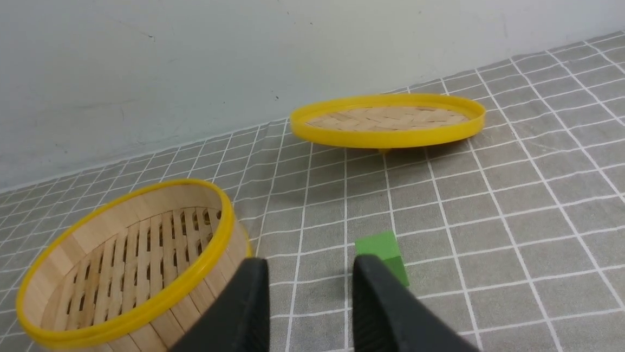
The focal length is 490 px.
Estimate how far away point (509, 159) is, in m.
0.502
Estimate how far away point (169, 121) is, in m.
0.818
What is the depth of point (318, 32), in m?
0.704
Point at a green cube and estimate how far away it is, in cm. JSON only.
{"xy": [378, 245], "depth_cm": 41.0}
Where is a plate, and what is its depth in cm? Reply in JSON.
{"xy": [383, 122], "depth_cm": 61.8}
